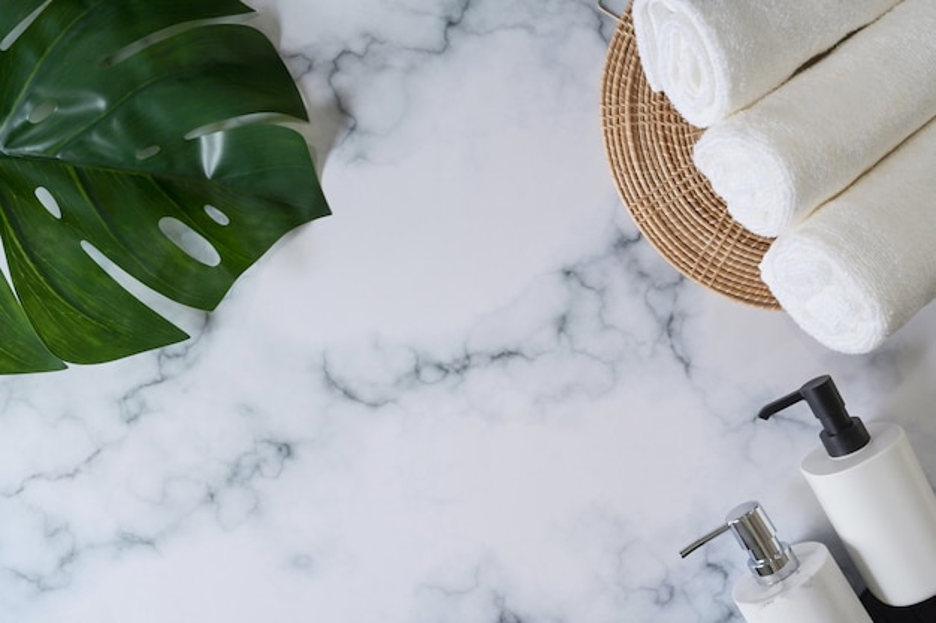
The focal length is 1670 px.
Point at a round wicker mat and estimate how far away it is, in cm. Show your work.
Position in the image: (673, 183)
Edge pixels: (610, 45), (754, 305)
Apparent size = √((754 − 610)² + (305 − 45)²) = 297 px
Real size ≈ 19.8 cm
Distance from the camera = focal length × real size / apparent size = 1670 × 19.8 / 297 = 111.3 cm
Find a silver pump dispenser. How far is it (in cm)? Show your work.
Position in the image: (755, 543)
Edge pixels: (724, 523), (796, 569)
Apparent size = √((796 − 724)² + (569 − 523)²) = 85 px
Real size ≈ 5.6 cm
Distance from the camera = focal length × real size / apparent size = 1670 × 5.6 / 85 = 110.0 cm
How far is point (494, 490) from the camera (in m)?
1.186
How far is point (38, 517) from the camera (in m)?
1.199
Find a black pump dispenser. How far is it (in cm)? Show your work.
Position in the image: (829, 414)
Edge pixels: (791, 393), (866, 444)
Apparent size = √((866 − 791)² + (444 − 393)²) = 91 px
Real size ≈ 5.9 cm
Distance from the camera = focal length × real size / apparent size = 1670 × 5.9 / 91 = 108.3 cm
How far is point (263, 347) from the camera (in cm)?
117.6
